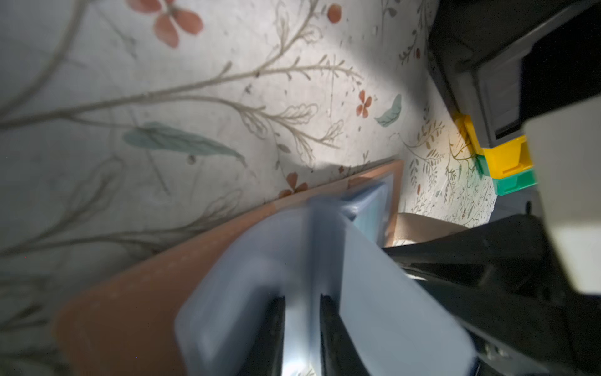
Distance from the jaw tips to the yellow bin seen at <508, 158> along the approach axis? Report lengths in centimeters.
About 14.3 cm.
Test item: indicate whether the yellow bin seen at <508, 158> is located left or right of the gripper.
Right, as far as I can tell.
